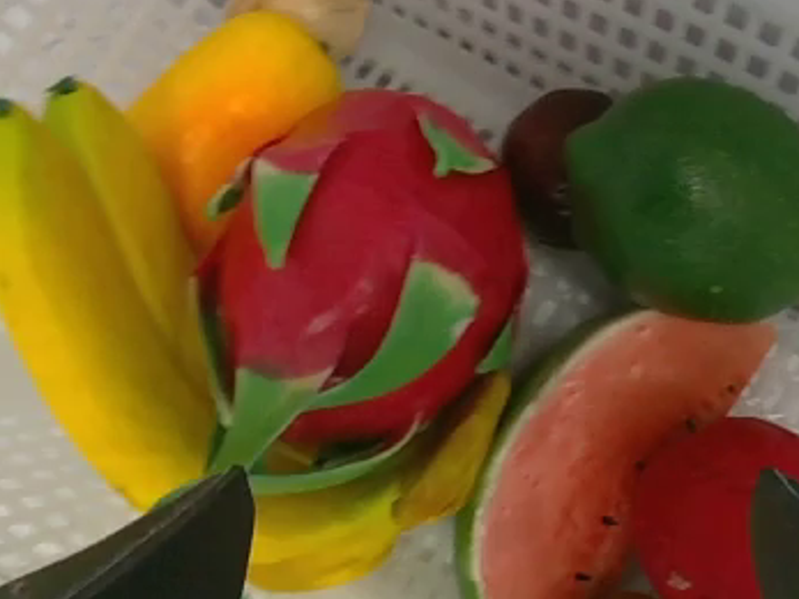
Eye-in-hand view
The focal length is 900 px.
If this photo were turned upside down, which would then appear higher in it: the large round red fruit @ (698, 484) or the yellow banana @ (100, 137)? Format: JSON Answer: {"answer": "the large round red fruit"}
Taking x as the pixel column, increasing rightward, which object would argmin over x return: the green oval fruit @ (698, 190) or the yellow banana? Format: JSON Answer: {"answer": "the yellow banana"}
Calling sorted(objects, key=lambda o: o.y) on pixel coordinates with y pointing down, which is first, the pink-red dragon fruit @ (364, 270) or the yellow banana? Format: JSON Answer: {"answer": "the yellow banana"}
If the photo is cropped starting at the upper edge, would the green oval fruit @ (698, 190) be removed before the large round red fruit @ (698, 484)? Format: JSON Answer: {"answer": "yes"}
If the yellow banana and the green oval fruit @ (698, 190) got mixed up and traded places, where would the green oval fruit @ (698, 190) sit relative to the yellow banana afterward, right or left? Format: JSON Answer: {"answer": "left"}
